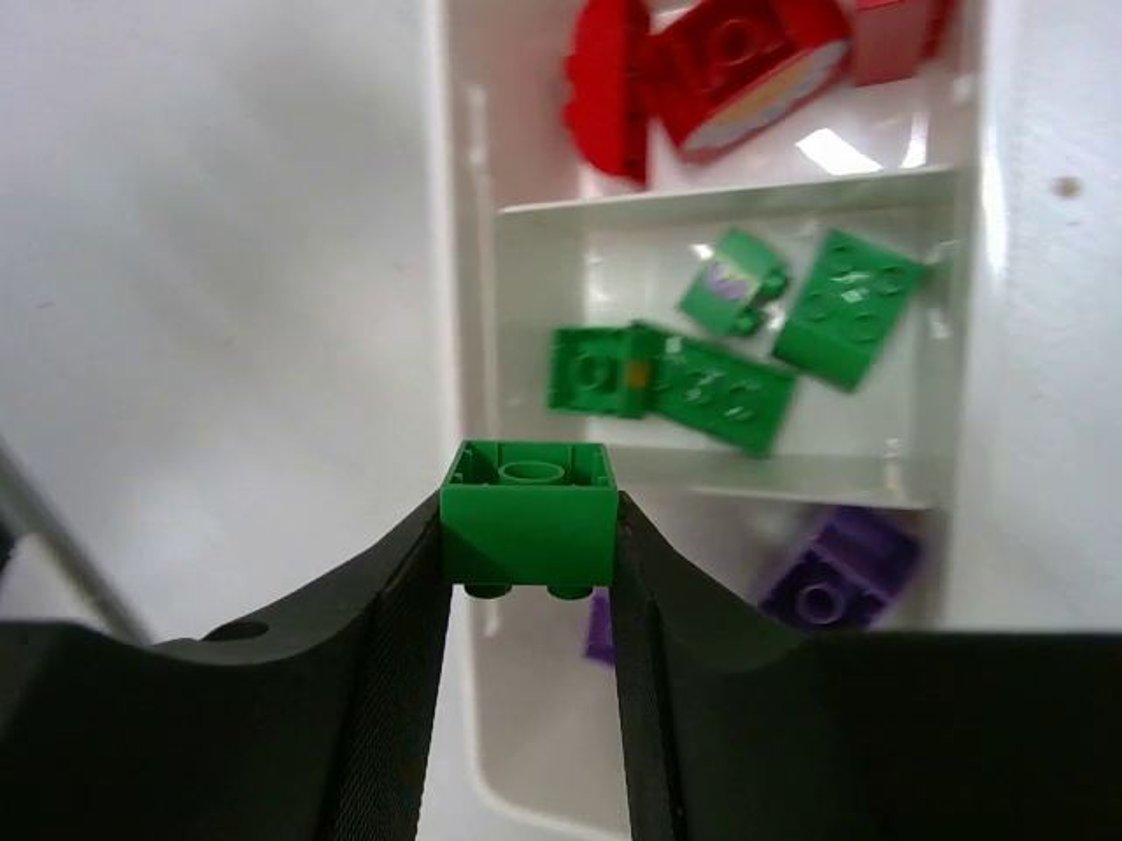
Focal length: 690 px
After mirroring the image top-to-bottom, which would appear higher, the purple lego near [854, 565] or the green plastic brick near [859, 288]?
1: the purple lego
2: the green plastic brick
=> 1
If this photo were placed immediately to the right of another photo, would the purple lego near [854, 565] be closer to the join than to this photo's outer edge?
1: no
2: yes
=> 1
